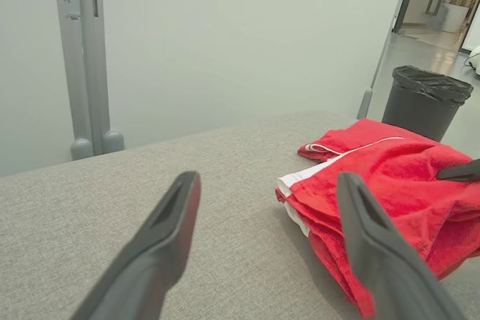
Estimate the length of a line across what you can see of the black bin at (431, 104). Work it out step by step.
True size: about 23.8 cm
Opposite edges: (390, 90), (455, 113)
Apparent size = sqrt((455 - 390)^2 + (113 - 90)^2) = 69 px
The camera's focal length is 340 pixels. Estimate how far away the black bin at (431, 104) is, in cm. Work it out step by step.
Distance from the camera = focal length * true size / apparent size = 340 * 23.8 / 69 = 117.3 cm
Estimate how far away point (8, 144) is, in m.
0.593
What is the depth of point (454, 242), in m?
0.269
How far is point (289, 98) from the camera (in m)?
1.038
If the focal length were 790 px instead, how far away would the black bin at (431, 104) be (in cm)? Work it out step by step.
Distance from the camera = focal length * true size / apparent size = 790 * 23.8 / 69 = 272.5 cm
